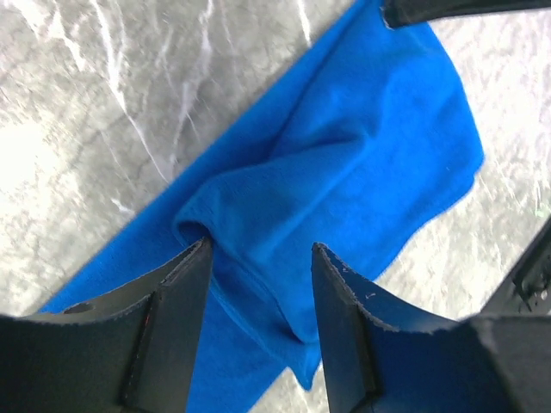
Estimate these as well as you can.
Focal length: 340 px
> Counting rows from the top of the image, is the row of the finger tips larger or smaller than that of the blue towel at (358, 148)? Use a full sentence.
The row number is larger for the finger tips.
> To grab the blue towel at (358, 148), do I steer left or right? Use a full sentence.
The blue towel at (358, 148) is positioned to the gripper's right.
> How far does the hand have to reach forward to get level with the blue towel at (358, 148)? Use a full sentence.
Moving straight along its axis, the tool tip reaches the level of the blue towel at (358, 148) after 2.4 in.
